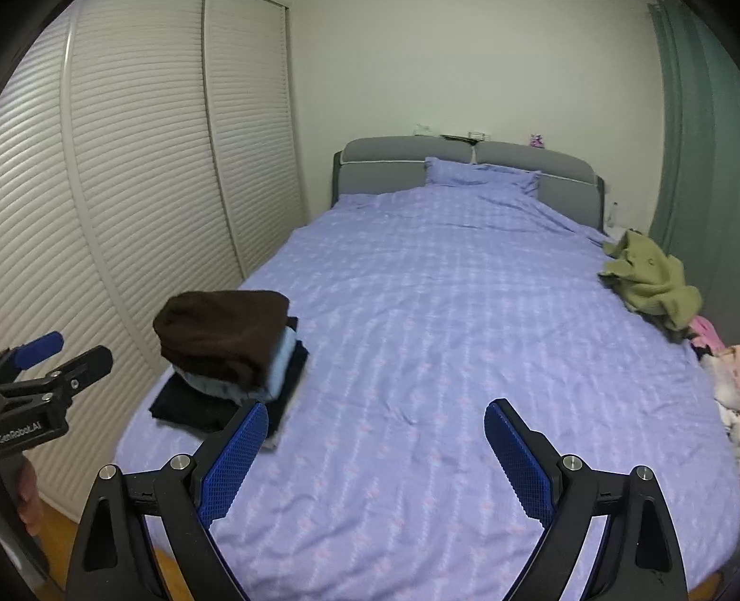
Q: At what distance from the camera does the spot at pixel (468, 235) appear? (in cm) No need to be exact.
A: Roughly 117cm.
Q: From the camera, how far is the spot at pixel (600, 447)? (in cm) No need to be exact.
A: Roughly 37cm.
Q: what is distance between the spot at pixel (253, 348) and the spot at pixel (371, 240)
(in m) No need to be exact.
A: Roughly 0.82m.
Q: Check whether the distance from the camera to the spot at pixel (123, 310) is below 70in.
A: Yes.
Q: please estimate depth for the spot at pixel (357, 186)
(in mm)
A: Roughly 1788mm.
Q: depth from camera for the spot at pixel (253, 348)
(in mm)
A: Roughly 439mm.
